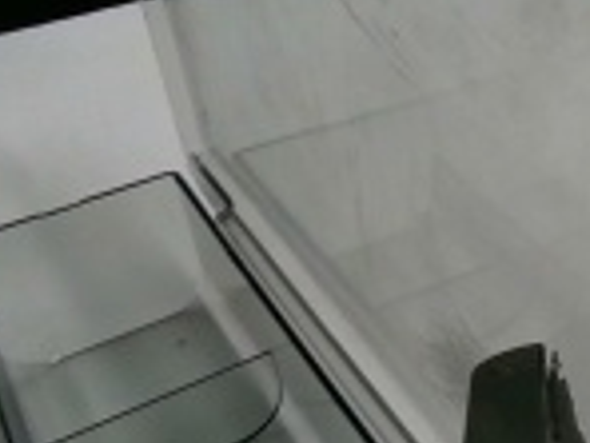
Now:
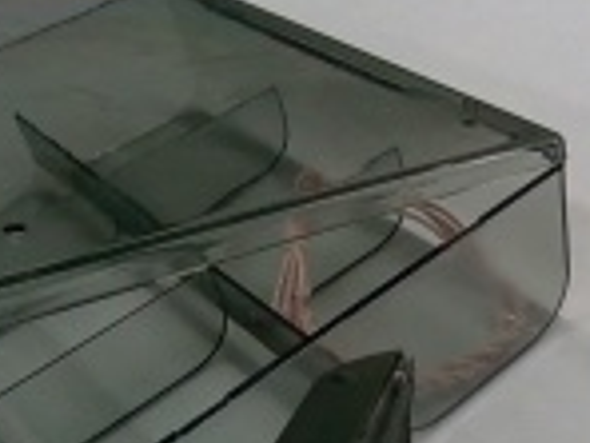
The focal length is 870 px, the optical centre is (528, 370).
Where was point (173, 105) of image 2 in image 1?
[173, 301]
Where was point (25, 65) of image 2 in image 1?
out of view
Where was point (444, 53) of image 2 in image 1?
hidden
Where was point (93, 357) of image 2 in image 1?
out of view
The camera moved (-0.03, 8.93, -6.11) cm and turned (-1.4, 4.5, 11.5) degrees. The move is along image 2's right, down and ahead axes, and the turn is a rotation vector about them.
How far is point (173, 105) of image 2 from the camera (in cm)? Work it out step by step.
In image 1: (173, 301)
Lens distortion: small
With the camera's turn undone = (173, 301) rotated by (1.4, -4.5, -11.5) degrees = (81, 359)
Shift in y = 359 - 105 = 254 px
Pixels from centre = 359 - 370 = -11 px
Depth = (focal length · move down - pixels from centre · move ahead) / shift = (870 · 8.93 - (-11) · (-6.11)) / 254 = (7769.1 - 67.21) / 254 = 7701.89 / 254 = 30.3 cm
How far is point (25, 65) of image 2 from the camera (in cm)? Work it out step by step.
In image 1: out of view, so can't triangulate
Depth ≈ 26.1 cm
